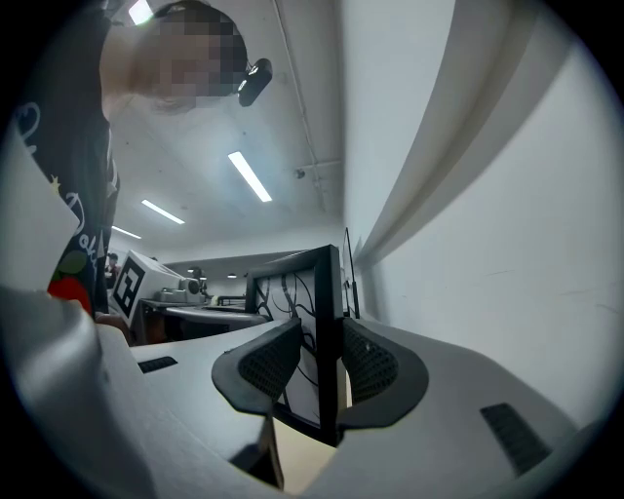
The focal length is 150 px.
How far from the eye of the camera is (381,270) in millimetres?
1384

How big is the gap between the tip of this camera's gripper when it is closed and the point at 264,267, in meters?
0.065

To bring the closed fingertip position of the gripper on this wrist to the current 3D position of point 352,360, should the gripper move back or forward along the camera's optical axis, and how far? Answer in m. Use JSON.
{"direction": "back", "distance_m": 0.021}

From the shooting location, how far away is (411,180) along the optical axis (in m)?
0.535

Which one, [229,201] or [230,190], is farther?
[229,201]

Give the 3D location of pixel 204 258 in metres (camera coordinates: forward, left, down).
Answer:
(3.945, 3.462, 0.332)

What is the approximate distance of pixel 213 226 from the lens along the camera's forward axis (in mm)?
3823

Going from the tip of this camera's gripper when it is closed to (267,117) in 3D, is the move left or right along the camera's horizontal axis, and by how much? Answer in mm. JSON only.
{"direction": "left", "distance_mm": 645}

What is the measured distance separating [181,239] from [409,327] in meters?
6.398

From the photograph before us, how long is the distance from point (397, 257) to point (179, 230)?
19.084 feet

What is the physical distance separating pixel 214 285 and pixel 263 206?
320.4 centimetres

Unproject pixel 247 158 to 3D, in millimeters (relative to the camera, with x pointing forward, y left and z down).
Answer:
(2138, 1157, -1522)

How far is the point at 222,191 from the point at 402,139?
3.439 m

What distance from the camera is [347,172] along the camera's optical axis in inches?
72.50

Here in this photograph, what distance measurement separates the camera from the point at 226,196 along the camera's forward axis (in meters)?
2.953

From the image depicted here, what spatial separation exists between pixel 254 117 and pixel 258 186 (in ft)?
3.675

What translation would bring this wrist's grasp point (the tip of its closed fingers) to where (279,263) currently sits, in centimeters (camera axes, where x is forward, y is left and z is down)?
(2.7, 2.6, -3.9)

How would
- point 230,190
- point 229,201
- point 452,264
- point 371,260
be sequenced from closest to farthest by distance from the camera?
point 452,264 < point 371,260 < point 230,190 < point 229,201

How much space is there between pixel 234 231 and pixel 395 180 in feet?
14.222

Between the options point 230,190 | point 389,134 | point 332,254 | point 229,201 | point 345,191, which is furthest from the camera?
point 229,201

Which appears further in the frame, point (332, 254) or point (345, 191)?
point (345, 191)

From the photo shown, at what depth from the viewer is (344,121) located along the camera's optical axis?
138.3 cm

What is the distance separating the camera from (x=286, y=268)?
129 millimetres

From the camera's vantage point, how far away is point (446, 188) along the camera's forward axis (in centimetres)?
42.7

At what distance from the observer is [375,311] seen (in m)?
1.661

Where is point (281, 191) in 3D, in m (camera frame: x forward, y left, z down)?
(2.915, 0.713, -1.182)

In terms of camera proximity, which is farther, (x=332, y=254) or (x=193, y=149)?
(x=193, y=149)
